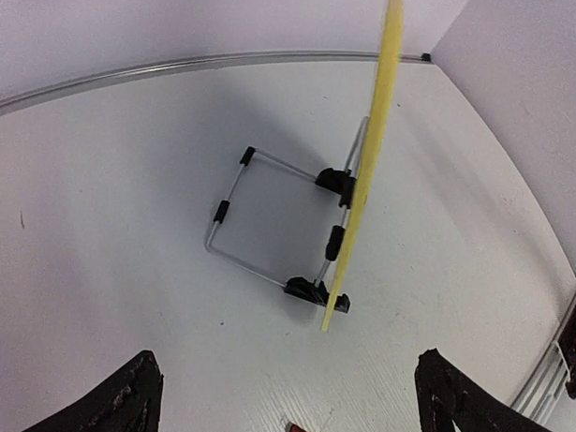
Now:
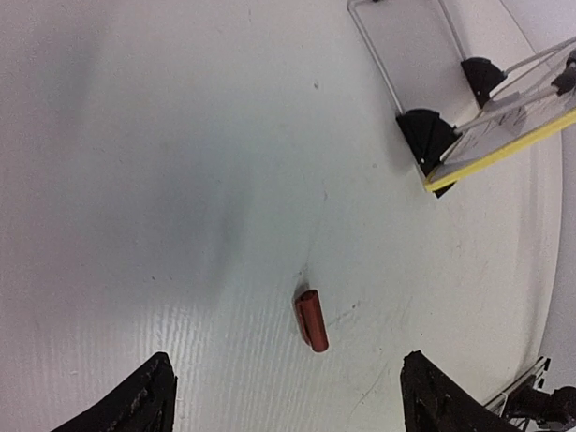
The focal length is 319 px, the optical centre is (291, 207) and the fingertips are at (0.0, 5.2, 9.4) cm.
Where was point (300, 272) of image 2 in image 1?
[281, 418]
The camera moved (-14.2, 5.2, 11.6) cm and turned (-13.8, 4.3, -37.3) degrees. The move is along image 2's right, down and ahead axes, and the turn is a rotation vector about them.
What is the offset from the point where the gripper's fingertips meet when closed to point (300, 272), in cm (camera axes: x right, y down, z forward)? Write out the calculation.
Match in image 1: (281, 418)
Lens distortion: too large to triangulate
Depth by eye ~ 19.0 cm
Right of the camera = (x - centre x) * depth / focal length = (300 - 291) * 19.0 / 319 = 0.5 cm
Down from the camera = (y - centre y) * depth / focal length = (272 - 207) * 19.0 / 319 = 3.9 cm
From the fingertips = (right, down, depth) - fingertips = (0.5, 3.9, 19.0) - (0.0, 5.2, 9.4) = (0.5, -1.3, 9.6) cm
Between the fingers? no
